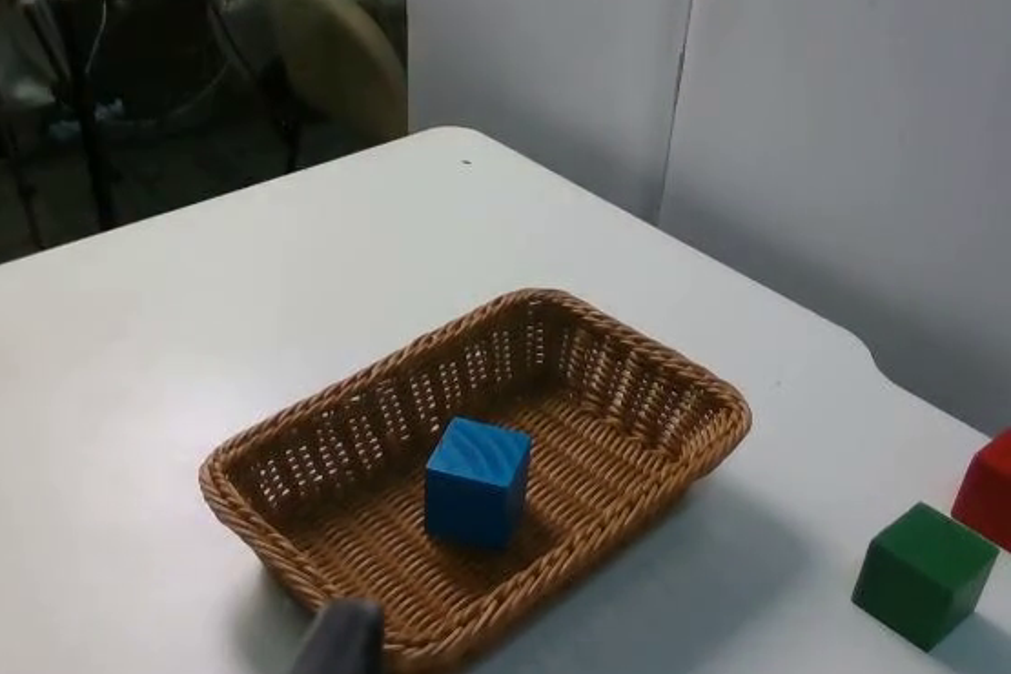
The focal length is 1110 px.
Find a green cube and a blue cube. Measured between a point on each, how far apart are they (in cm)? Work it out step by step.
Green cube: at (928, 567), depth ≈ 59.3 cm
Blue cube: at (478, 467), depth ≈ 62.7 cm
Difference across the image ≈ 24.1 cm
Depth difference = 62.7 − 59.3 = 3.4 cm
Straight-line distance = √(difference across the image² + depth difference²) = √(24.1² + 3.4²) = 24.3 cm
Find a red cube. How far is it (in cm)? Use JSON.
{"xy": [980, 509], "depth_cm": 67.9}
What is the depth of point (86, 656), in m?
0.596
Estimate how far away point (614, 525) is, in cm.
59.3
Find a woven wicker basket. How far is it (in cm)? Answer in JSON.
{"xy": [321, 487], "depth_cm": 68.1}
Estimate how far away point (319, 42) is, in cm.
205.2
